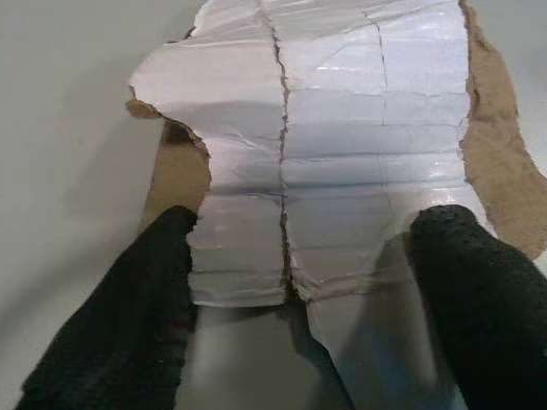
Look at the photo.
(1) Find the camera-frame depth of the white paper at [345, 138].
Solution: The depth is 10.4 centimeters.
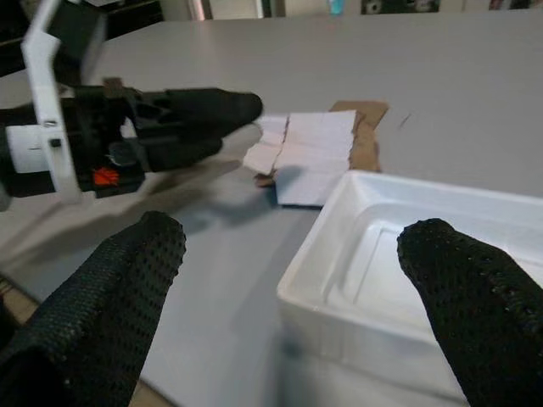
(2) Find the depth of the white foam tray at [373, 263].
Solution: The depth is 19.6 centimeters.
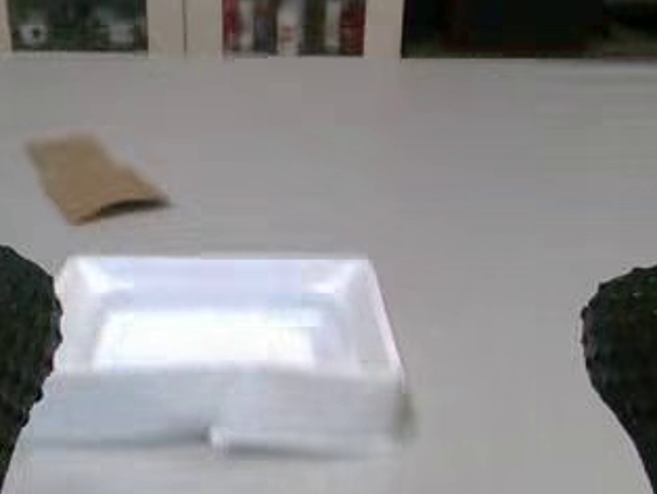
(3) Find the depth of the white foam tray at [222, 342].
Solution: The depth is 38.6 centimeters.
